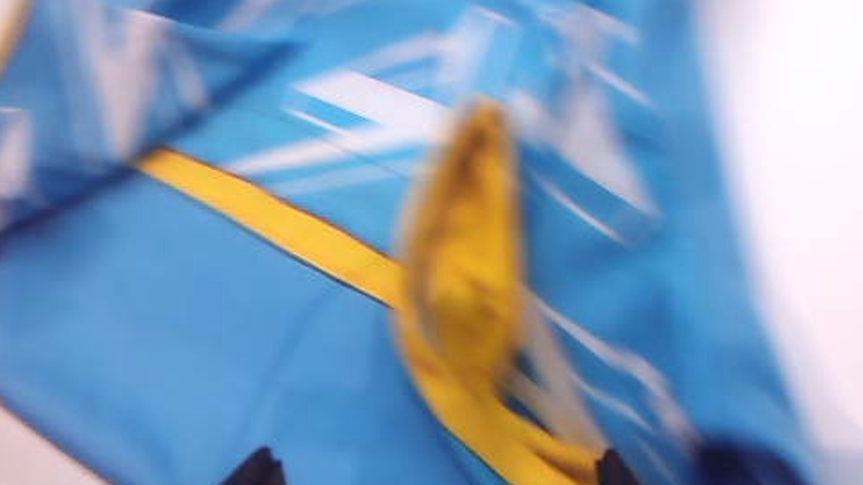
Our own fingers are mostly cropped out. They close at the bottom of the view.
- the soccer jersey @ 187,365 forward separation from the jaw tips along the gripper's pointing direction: 16.7 cm
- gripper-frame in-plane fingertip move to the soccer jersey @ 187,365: 12.4 cm left; 15.3 cm down
